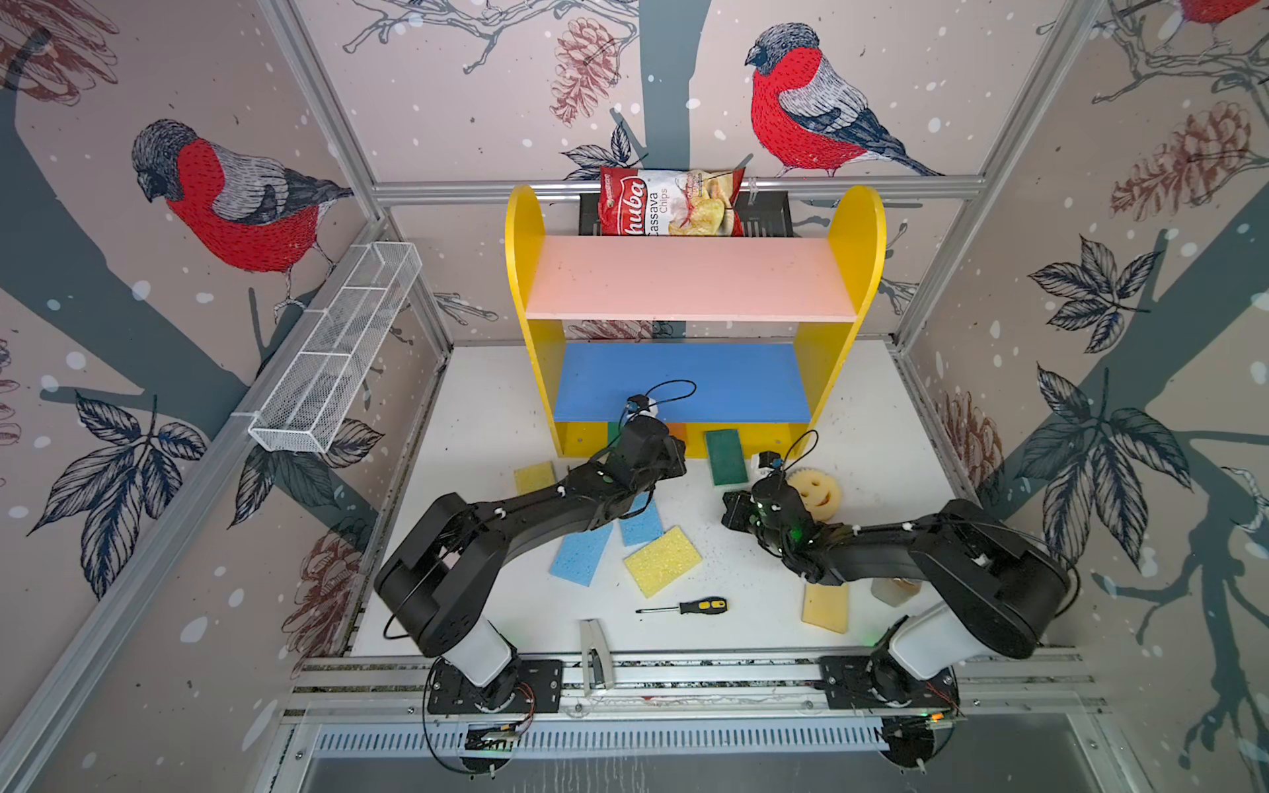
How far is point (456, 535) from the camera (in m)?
0.505
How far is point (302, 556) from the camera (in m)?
0.784
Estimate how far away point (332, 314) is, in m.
0.792
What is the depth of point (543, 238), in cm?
83.3
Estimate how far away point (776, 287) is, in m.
0.760
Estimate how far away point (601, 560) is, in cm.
88.1
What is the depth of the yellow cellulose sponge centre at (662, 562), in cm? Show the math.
True size ≈ 12.6 cm
Edges: (633, 581), (692, 542)
Size in the image = √((692 - 633)² + (581 - 542)²) = 71 px
Focal length ≈ 480 px
Distance from the camera = focal length · true size / size in the image = 480 · 12.6 / 71 = 85.2 cm
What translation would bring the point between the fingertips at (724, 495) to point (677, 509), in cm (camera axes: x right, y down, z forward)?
-9.0, 3.0, 1.3
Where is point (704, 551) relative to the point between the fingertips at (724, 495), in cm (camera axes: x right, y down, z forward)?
-4.4, 9.3, -4.1
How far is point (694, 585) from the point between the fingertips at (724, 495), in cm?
17.4
